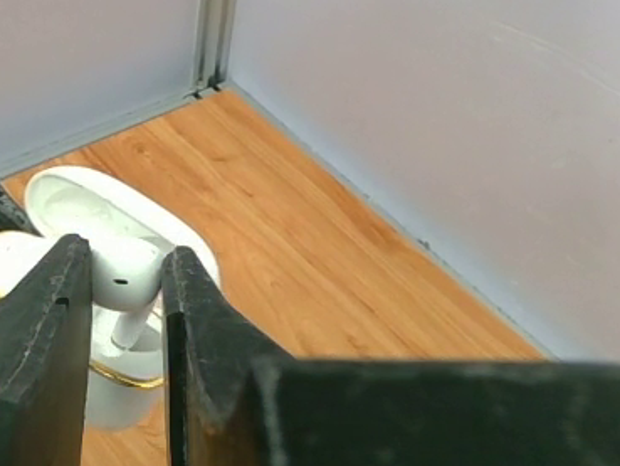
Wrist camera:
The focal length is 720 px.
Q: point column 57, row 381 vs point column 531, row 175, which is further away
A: Point column 531, row 175
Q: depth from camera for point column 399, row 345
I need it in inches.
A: 26.4 in
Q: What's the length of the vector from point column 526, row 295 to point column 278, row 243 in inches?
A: 8.9 in
